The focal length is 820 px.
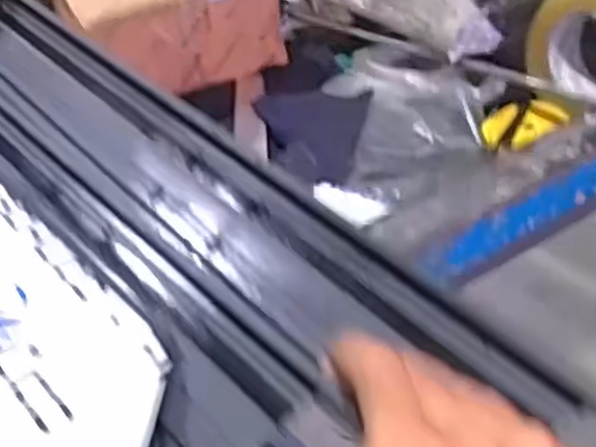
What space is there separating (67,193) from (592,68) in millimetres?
542

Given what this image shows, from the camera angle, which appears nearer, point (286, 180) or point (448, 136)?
point (286, 180)

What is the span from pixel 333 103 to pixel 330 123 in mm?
28

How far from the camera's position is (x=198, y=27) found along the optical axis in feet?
2.463

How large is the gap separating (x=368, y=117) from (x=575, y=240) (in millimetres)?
1253

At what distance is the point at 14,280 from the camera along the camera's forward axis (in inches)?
14.93

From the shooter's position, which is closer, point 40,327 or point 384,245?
point 40,327

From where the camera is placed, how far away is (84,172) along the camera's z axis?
1.514 feet

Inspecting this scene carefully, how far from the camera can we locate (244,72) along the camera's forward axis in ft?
2.617

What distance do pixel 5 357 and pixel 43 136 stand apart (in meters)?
0.196

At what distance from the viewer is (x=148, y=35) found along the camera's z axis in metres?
0.743

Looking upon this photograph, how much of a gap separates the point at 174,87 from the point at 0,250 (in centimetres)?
39.7

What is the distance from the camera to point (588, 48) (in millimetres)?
787

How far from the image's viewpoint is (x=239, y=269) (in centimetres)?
40.1

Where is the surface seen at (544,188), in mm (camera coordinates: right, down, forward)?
(168, -23, 582)

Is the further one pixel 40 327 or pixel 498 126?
pixel 498 126

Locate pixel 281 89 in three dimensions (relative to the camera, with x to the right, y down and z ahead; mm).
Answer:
(-17, -125, 777)

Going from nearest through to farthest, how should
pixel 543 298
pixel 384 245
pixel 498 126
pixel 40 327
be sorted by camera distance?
pixel 40 327 < pixel 384 245 < pixel 498 126 < pixel 543 298

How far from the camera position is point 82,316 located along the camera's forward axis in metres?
0.358

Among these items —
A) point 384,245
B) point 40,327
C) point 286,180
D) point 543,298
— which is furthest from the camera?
point 543,298

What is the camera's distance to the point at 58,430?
30.4 centimetres

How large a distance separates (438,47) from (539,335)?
1.257 metres

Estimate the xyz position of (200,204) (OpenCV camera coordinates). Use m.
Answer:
(-0.054, -0.010, 0.444)
